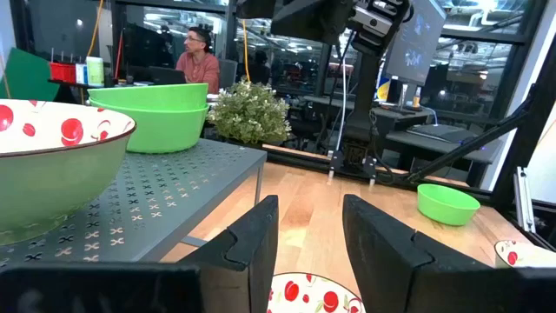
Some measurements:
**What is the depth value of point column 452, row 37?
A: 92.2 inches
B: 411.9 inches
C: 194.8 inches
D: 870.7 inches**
A

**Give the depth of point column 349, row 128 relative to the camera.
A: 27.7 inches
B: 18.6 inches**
A

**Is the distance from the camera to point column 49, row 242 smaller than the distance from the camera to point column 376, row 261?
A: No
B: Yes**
A

